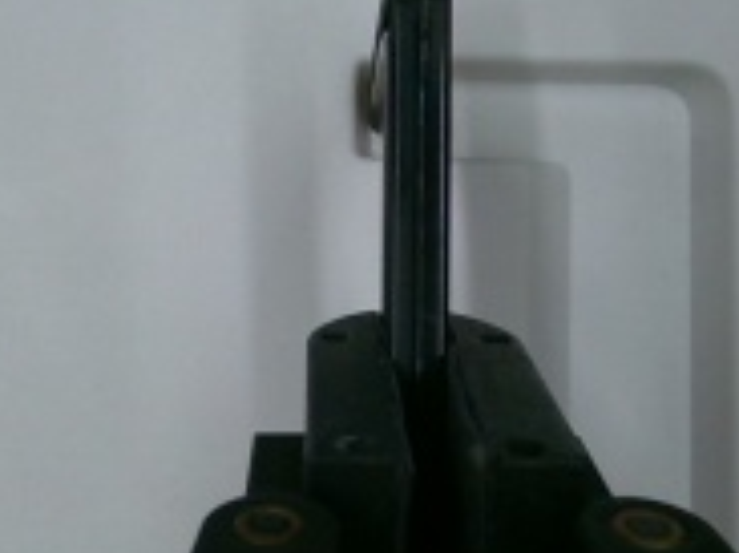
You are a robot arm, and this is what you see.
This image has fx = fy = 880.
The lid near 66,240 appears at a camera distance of 0.130 metres.
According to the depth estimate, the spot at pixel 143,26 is 0.130 metres from the camera.
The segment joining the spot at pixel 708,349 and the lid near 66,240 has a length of 0.097 metres.
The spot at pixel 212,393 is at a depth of 0.132 metres.
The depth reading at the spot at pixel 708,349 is 0.132 metres.
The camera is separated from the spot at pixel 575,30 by 0.130 metres.
